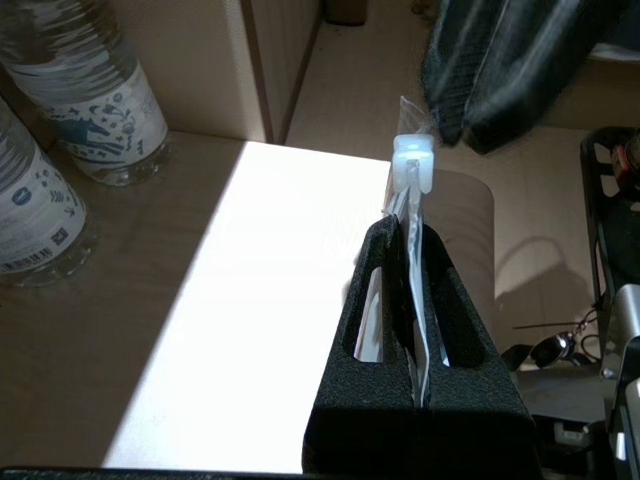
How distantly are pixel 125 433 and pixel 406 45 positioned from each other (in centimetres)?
176.5

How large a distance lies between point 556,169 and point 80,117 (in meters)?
1.37

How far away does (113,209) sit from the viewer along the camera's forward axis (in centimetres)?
32.4

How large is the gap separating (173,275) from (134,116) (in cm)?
10.6

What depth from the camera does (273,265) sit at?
0.960 ft

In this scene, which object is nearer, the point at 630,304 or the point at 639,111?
the point at 630,304

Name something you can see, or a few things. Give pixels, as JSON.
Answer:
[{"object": "small white slider block", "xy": [413, 159]}, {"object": "thin white sheet", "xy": [417, 280]}]

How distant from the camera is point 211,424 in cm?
23.8

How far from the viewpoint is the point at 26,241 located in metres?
0.26

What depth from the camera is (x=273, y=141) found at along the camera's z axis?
0.36 metres

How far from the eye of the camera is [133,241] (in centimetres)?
30.8

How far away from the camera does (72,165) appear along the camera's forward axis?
345 mm

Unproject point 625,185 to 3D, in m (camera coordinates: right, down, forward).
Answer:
(0.324, -0.059, 0.430)

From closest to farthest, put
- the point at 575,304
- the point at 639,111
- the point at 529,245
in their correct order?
the point at 575,304
the point at 529,245
the point at 639,111

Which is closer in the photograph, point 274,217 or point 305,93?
point 274,217

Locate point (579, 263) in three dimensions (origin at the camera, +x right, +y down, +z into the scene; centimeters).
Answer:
(70.8, 6.3, 111.7)

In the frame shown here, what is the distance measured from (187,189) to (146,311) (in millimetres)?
98

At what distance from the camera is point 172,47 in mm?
297
